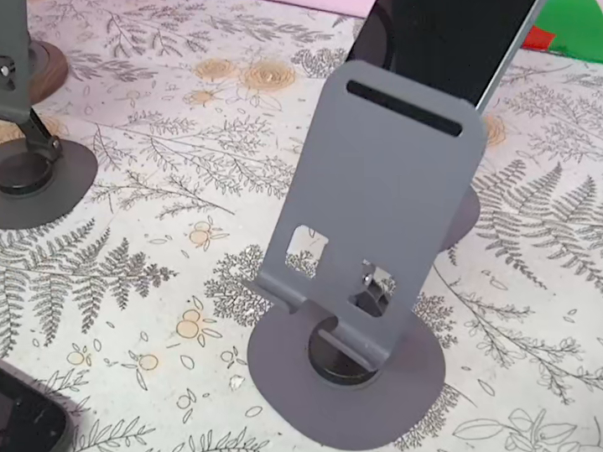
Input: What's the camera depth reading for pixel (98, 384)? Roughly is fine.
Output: 237 mm
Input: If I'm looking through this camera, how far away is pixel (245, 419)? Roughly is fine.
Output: 228 mm
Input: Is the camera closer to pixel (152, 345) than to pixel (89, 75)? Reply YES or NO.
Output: YES
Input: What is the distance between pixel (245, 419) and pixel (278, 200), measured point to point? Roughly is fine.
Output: 134 mm
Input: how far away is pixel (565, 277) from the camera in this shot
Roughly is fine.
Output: 294 mm
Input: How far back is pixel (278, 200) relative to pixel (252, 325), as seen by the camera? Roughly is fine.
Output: 65 mm
